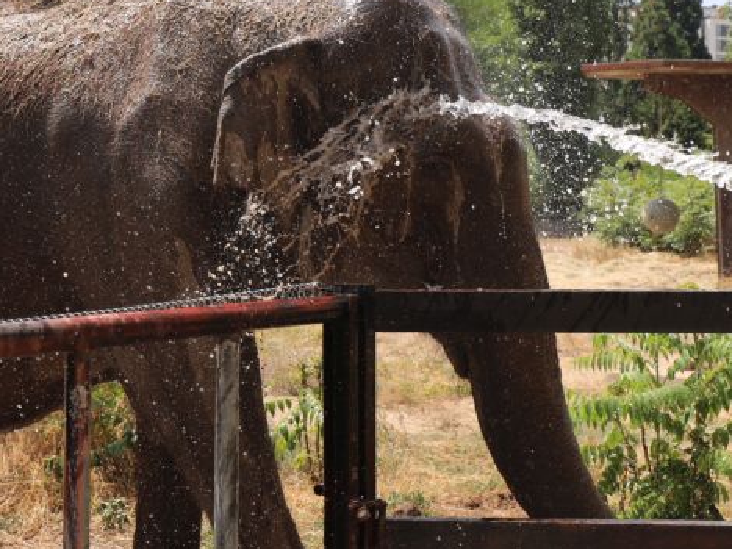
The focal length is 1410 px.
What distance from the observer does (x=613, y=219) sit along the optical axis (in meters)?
23.9

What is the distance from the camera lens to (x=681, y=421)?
6.47 m

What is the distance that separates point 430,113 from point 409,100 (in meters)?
0.08

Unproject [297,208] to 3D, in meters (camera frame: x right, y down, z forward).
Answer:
(-0.19, -0.19, 3.96)

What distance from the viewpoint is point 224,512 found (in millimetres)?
2478

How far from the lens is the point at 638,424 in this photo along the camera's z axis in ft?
21.2

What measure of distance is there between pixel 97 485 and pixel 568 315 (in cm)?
452

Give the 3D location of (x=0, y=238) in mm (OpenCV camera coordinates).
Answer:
(-1265, -122, 4797)

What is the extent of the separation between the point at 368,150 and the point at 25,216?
1.46 metres

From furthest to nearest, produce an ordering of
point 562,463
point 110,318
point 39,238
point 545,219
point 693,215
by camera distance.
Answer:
point 545,219 → point 693,215 → point 39,238 → point 562,463 → point 110,318

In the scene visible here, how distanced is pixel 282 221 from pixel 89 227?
787mm

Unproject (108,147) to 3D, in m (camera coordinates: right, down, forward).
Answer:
(-0.80, -0.39, 4.33)

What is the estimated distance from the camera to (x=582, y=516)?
3.83 meters

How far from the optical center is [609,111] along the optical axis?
45312 mm

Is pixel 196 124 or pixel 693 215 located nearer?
pixel 196 124

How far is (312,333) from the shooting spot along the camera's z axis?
40.1 feet

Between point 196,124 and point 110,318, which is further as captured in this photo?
point 196,124

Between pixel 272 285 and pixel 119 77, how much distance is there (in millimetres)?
942

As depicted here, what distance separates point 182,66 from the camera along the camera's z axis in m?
4.25

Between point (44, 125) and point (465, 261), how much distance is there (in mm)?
1626

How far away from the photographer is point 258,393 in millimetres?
4139

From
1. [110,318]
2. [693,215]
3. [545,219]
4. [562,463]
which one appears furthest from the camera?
[545,219]
